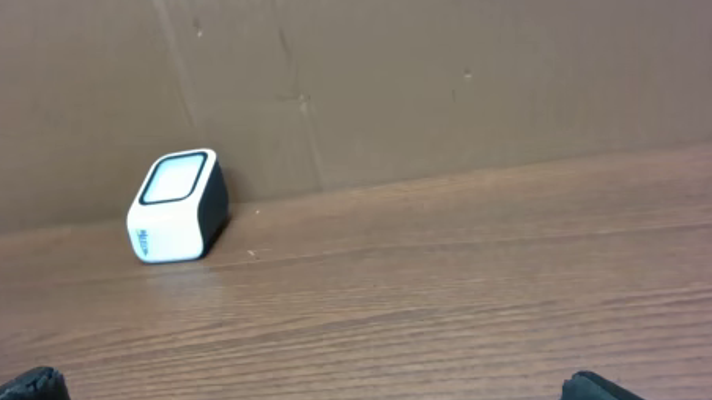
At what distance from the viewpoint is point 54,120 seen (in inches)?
26.89

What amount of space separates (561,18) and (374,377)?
0.42 meters

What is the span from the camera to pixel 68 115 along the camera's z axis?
67.6cm

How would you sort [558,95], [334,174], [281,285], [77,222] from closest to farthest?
[281,285]
[558,95]
[334,174]
[77,222]

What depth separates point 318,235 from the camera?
0.55 m

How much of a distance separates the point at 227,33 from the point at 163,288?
303 millimetres

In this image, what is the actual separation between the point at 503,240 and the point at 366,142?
0.23m

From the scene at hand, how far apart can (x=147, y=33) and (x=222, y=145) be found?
0.16 metres

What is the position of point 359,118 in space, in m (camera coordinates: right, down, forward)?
(0.004, -0.098, 0.623)

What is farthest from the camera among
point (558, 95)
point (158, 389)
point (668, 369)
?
point (558, 95)

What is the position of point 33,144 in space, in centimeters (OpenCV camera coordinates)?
(-46.7, -8.1, 70.6)

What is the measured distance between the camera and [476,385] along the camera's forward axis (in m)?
0.33

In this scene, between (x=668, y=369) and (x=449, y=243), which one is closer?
(x=668, y=369)

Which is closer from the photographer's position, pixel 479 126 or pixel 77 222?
pixel 479 126

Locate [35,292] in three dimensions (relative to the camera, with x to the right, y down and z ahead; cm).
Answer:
(-37.2, 10.7, 56.4)

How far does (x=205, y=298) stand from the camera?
483 millimetres

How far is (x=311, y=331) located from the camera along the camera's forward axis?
0.41 meters

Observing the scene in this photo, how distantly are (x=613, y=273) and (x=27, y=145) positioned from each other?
2.466ft

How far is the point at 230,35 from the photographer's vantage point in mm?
596

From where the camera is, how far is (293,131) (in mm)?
642

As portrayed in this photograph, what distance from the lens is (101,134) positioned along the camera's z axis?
68.2 centimetres

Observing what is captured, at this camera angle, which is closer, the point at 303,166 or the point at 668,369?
the point at 668,369

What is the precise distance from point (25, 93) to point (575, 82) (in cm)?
69.9
